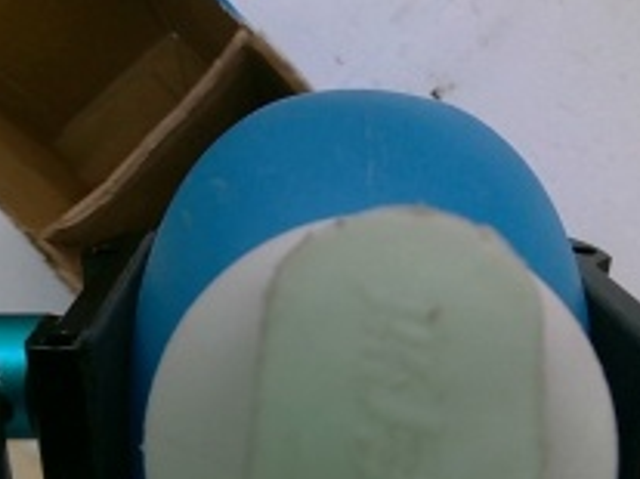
### Could you check if point (168,171) is closer to the camera than 37 centimeters?
yep

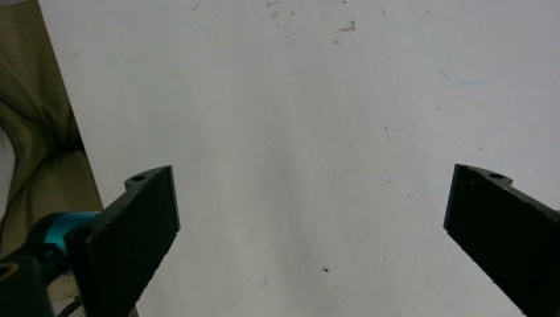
### Could you check if point (412,28) is closer to the camera than 49 centimeters?
yep

